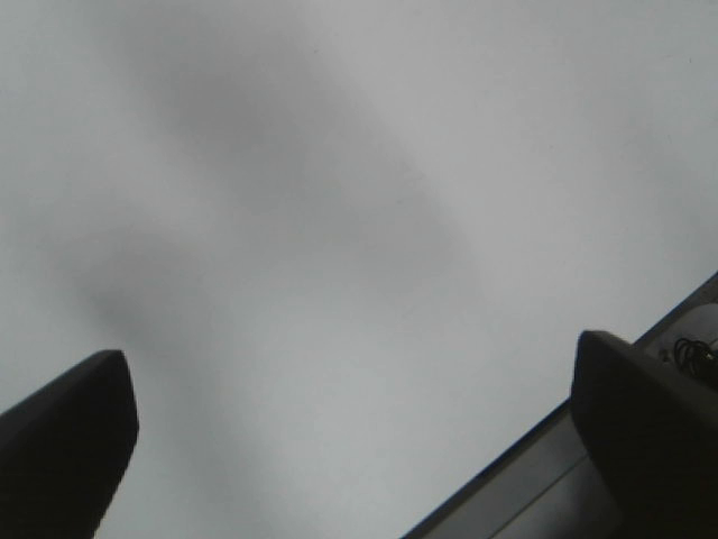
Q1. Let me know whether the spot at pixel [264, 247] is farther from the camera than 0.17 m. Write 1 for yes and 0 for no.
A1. 1

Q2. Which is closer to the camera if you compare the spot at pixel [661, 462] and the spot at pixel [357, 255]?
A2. spot at pixel [661, 462]

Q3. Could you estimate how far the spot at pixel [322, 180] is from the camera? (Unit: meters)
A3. 0.260

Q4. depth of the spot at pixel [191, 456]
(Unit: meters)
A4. 0.255

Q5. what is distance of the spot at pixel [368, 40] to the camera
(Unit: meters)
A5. 0.262

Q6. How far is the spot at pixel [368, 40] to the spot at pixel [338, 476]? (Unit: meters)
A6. 0.211

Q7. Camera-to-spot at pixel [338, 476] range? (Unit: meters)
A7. 0.274

